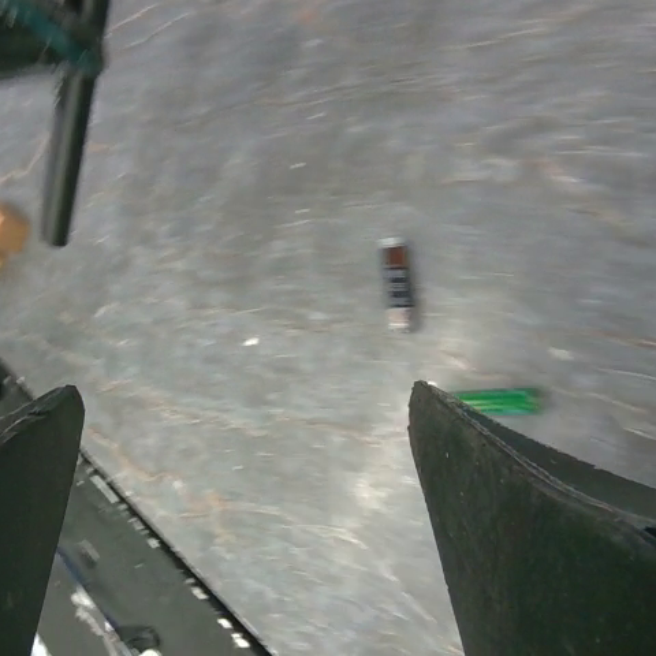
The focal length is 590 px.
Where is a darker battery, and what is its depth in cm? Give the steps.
Location: (394, 246)
Endpoints: (393, 239), (403, 331)
Size in pixels = √((403 - 393)² + (331 - 239)²) = 93 px
Actual size ≈ 4.3 cm
Depth = focal length × actual size / size in pixels = 590 × 4.3 / 93 = 27.3 cm
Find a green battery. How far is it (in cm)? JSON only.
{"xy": [518, 399], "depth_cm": 23.1}
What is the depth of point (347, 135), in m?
0.299
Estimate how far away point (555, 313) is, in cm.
23.1
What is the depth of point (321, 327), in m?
0.293
